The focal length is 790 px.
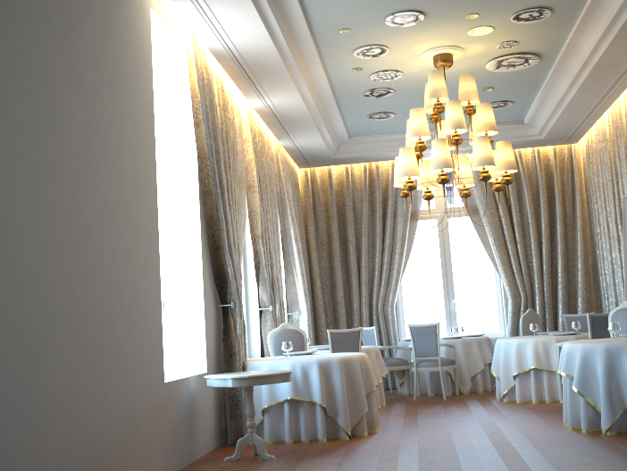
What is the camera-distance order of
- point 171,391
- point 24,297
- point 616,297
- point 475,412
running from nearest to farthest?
point 24,297 → point 171,391 → point 475,412 → point 616,297

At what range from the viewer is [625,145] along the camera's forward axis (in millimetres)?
11401

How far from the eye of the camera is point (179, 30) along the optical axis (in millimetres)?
7915

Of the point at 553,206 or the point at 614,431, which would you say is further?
the point at 553,206

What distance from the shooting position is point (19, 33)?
448 centimetres

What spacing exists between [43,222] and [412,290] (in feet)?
55.4

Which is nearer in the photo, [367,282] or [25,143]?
[25,143]

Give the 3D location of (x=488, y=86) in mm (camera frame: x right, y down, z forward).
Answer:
(2434, -2081, 11054)

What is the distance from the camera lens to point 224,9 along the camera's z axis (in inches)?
282

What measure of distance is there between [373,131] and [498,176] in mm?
4087

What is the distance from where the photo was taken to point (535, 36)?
9177mm

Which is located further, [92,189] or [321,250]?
[321,250]

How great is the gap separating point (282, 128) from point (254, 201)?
1598 mm

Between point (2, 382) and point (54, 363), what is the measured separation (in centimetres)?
60

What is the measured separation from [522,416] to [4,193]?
22.3 ft

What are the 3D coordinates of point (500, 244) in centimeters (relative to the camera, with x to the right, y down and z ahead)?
(326, 15, 1387)

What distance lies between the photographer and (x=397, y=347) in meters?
12.5

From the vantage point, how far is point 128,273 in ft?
19.5

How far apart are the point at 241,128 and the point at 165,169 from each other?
1.96 metres

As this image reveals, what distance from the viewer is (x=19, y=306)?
14.0 ft

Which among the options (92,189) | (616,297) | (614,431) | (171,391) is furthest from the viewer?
(616,297)

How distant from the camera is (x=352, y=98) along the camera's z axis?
36.8 ft

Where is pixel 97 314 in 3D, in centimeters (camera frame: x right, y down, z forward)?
(-145, 53, 531)
